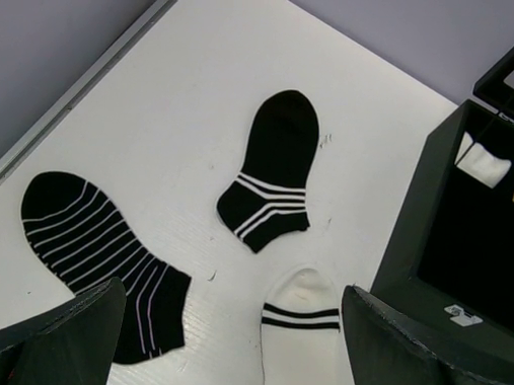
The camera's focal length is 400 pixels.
After a vertical cut through the gripper's center, which piece, left or right, should I keep to get rid of the white sock near (486,167)? -> left
Splitting the image down the middle and listing items per half, on which half's list, right or left, does the black box near (474,265) appear? -> right
